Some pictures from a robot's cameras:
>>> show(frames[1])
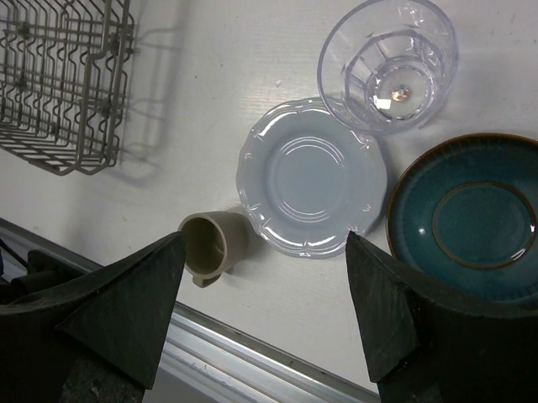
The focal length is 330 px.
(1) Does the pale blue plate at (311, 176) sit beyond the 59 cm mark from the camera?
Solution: Nope.
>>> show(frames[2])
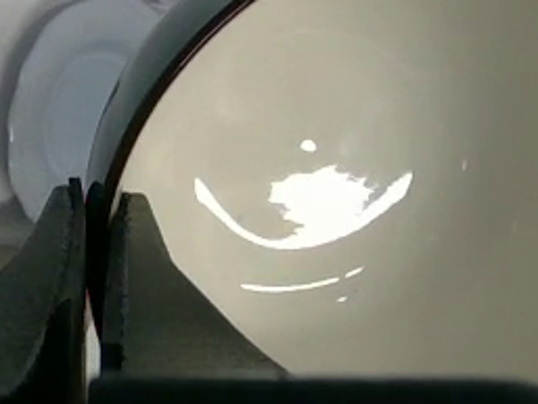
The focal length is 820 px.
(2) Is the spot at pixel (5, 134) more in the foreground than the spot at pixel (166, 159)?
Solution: Nope.
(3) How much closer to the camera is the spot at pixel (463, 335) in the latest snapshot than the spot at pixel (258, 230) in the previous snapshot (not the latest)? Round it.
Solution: 16 cm.
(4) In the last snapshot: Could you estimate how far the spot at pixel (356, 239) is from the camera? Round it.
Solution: 18 cm.
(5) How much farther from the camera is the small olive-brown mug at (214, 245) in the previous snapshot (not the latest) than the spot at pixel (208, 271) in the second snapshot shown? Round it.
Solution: 21 cm.
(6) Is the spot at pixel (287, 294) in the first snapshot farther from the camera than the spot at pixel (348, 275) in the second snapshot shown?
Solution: Yep.
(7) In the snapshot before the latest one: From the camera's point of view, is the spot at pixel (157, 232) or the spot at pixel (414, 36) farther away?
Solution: The spot at pixel (157, 232).
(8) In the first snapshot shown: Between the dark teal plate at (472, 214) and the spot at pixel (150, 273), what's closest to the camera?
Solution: The spot at pixel (150, 273).
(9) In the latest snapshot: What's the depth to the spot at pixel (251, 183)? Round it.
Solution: 17 cm.
